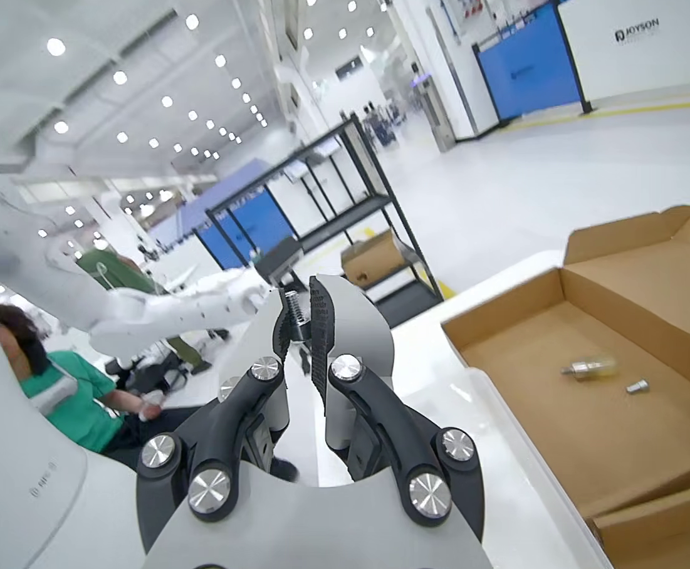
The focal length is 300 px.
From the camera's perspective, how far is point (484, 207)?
236.1 centimetres

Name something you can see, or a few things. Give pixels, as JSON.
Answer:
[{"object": "small threaded bolt", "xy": [296, 314]}]

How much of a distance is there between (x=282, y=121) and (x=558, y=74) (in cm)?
404.1

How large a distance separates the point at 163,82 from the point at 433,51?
3.388m

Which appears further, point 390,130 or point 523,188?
point 390,130

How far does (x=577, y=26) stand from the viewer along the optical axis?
2.357 meters

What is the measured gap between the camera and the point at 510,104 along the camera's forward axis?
347.3cm

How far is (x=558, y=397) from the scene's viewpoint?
386 millimetres

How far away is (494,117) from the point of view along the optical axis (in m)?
3.644

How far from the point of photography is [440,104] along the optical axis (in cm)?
386.3

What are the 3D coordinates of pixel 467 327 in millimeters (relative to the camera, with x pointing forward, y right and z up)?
(519, 203, -69)

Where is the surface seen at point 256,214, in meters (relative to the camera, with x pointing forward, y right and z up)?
(3.445, -1.066, 0.836)

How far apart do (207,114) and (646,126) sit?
216.12 inches

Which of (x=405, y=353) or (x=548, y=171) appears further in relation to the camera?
(x=548, y=171)

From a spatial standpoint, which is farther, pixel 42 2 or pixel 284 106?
pixel 284 106

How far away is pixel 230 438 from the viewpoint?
70mm

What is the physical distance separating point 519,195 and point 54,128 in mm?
4920

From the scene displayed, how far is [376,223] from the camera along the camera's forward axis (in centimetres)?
274.0
